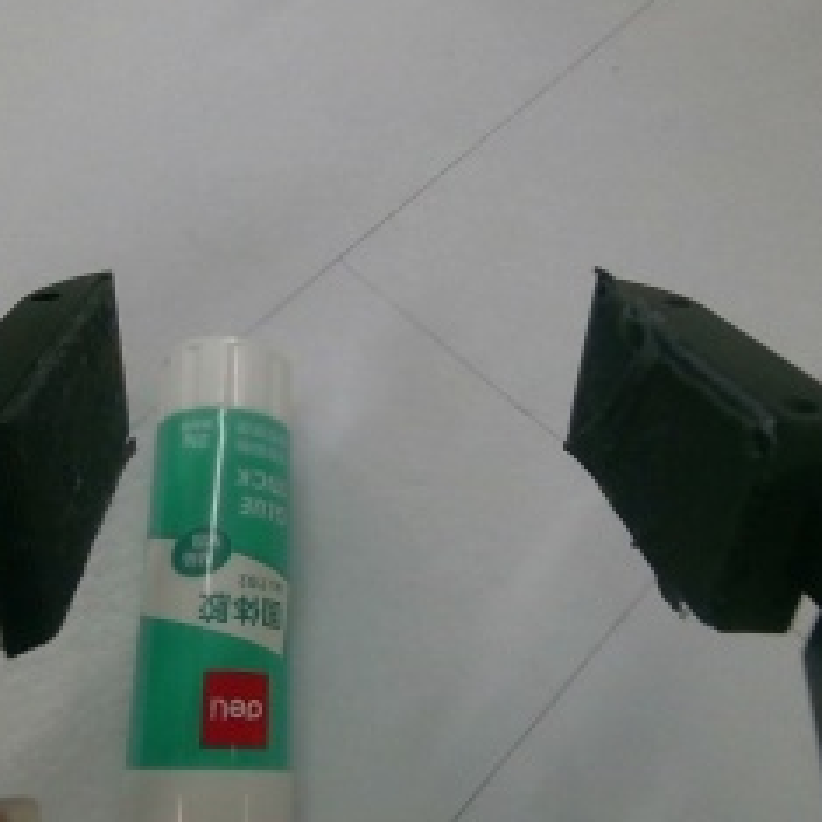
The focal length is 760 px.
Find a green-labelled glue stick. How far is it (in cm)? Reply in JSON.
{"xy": [215, 575], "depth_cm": 11.8}
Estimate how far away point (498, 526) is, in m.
0.145
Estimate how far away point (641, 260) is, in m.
0.170
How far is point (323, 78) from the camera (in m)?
0.200
